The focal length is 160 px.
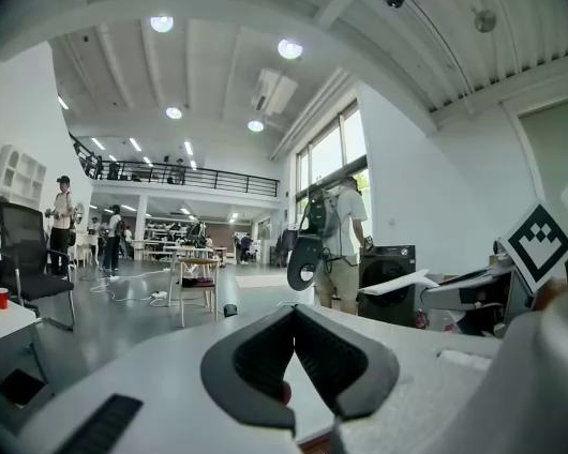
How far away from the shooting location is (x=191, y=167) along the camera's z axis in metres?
5.646

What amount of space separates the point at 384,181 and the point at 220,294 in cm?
327.0

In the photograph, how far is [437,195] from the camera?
62.22 inches

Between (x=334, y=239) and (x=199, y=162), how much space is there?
265.29 inches

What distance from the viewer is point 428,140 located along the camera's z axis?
1.618 meters

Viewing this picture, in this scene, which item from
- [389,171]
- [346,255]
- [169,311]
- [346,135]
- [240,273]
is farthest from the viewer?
[240,273]

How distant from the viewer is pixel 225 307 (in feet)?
1.576

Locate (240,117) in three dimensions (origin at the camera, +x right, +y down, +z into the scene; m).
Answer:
(-1.739, -4.259, 5.516)

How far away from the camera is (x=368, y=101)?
2.532 m

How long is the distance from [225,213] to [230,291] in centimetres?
471.1

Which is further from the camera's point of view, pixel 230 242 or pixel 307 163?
pixel 230 242

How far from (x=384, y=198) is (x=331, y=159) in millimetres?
2288

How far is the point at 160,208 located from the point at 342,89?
7601 millimetres

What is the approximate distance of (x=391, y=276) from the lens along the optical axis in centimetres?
146.5

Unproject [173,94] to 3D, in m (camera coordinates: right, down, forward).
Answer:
(-4.166, -4.813, 4.332)

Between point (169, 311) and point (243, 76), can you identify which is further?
point (243, 76)

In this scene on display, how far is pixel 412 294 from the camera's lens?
1.342 metres

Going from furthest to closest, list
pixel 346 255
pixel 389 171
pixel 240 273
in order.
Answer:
pixel 240 273 > pixel 389 171 > pixel 346 255

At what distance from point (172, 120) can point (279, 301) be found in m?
7.634

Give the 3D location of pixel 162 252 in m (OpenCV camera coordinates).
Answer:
(-4.300, 0.901, 5.034)

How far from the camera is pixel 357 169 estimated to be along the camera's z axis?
3.104 metres

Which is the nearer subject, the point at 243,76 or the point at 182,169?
the point at 243,76

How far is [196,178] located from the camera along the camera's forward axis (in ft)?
18.718
